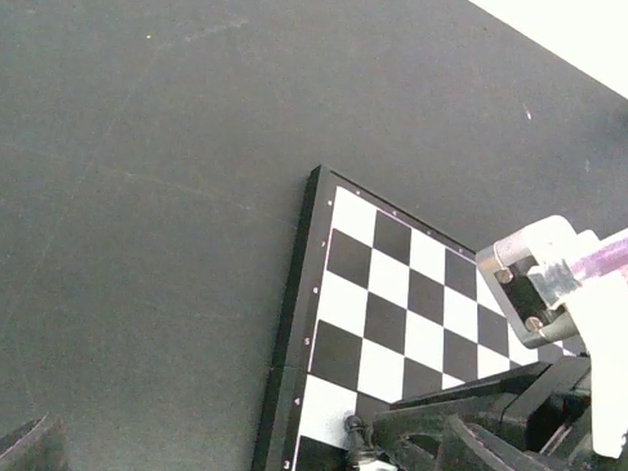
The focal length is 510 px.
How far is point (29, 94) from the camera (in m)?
0.263
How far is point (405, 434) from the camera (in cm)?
23.0
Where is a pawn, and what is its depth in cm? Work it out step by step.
Pixel: (360, 445)
Edge pixels: (358, 415), (362, 464)
Span in the image = sqrt((362 - 358)**2 + (464 - 415)**2) = 49 px
Real span ~ 2.4 cm
Distance = focal length * real span / span in the image = 510 * 2.4 / 49 = 25.0 cm
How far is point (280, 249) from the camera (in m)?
0.306
